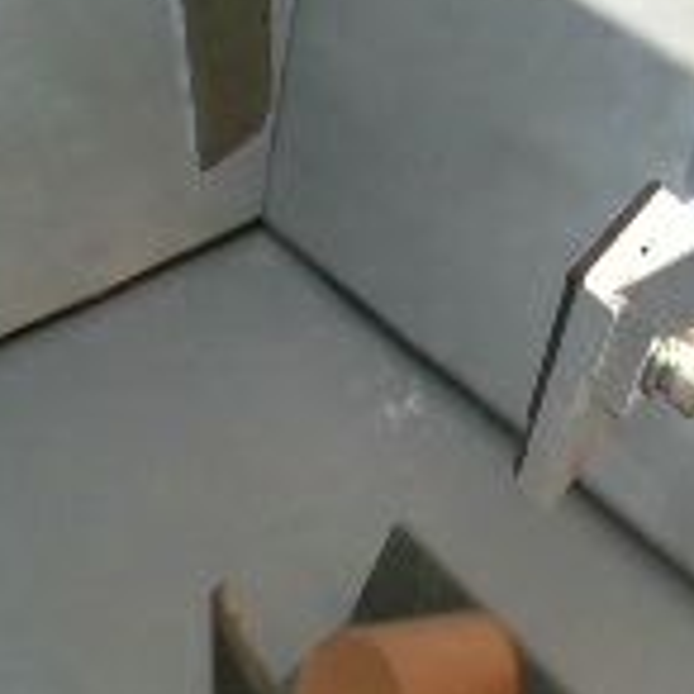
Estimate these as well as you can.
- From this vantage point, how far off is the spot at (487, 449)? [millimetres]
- 433 millimetres or so.
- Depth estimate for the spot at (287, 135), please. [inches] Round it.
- Roughly 23 inches from the viewpoint.
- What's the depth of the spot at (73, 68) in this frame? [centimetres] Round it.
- I'd say 49 centimetres.
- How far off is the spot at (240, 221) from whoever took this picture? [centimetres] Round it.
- Estimated at 55 centimetres.
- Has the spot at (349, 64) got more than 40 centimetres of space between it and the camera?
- yes
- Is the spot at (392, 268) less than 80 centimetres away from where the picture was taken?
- yes
